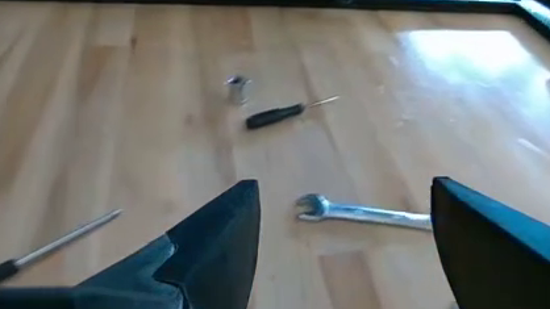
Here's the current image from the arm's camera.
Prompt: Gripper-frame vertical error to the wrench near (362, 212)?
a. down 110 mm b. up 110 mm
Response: a. down 110 mm

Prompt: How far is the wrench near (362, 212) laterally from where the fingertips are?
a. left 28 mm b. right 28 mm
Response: b. right 28 mm

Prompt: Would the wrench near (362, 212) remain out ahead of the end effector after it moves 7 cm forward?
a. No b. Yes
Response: b. Yes

